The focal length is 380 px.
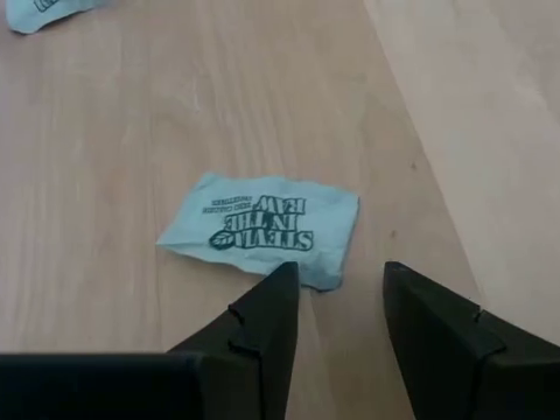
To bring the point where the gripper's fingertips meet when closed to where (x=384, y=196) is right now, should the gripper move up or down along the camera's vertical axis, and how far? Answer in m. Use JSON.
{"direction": "up", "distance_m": 0.023}

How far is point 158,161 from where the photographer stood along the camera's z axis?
5.47 inches

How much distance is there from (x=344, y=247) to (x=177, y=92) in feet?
0.299

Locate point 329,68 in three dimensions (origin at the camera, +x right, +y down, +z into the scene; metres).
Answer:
(0.019, -0.055, 0.144)

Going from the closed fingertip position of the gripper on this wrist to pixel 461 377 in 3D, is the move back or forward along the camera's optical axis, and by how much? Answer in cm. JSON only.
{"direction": "back", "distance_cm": 4.7}

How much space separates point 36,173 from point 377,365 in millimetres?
137

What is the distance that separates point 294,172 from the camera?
0.422 ft

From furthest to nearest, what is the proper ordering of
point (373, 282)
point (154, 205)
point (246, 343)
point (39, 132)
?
1. point (39, 132)
2. point (154, 205)
3. point (373, 282)
4. point (246, 343)

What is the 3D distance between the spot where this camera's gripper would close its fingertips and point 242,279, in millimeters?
30

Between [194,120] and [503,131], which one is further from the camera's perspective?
[194,120]

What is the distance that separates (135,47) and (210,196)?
8.3 centimetres

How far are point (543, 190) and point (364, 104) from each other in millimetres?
65

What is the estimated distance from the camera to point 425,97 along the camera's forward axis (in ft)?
0.434

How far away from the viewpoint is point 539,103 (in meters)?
0.124

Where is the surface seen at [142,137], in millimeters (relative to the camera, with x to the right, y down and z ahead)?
(-51, -27, 145)

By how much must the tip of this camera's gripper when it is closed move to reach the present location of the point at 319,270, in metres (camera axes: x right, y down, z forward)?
(-0.006, -0.001, 0.004)

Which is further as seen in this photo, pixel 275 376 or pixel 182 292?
pixel 182 292

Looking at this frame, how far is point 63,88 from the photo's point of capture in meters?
0.161

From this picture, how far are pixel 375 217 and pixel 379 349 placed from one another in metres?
0.039

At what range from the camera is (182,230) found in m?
0.125

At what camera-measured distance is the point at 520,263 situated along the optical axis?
105mm

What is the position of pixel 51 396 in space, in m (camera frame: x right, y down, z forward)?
(-0.022, 0.018, 0.037)

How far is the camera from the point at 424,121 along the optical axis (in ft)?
0.422

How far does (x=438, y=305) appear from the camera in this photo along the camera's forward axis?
0.244ft

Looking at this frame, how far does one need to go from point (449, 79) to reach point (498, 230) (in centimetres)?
5.9

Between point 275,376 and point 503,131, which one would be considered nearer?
point 275,376

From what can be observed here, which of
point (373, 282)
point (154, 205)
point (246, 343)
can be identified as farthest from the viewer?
point (154, 205)
